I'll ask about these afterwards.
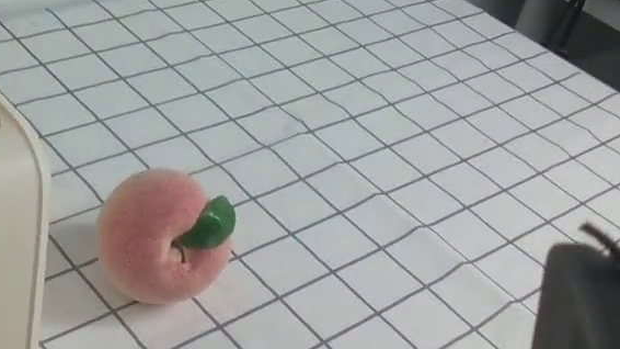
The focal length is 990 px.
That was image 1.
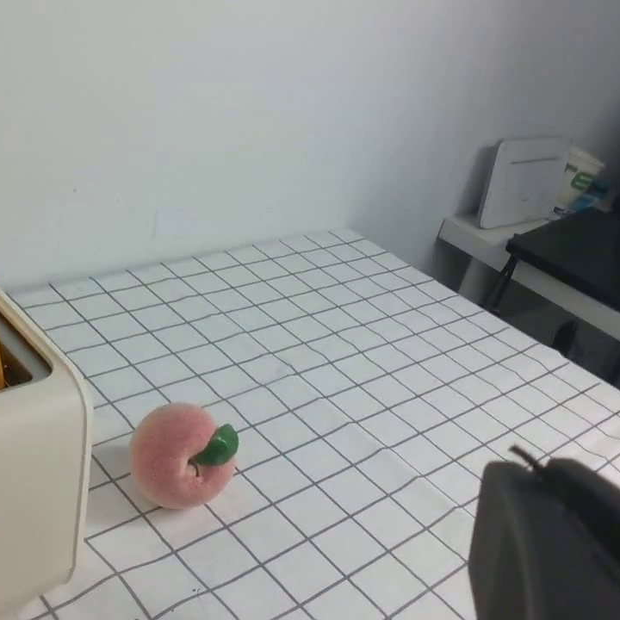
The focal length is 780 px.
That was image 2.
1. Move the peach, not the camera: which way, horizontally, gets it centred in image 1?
right
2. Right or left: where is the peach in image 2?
left
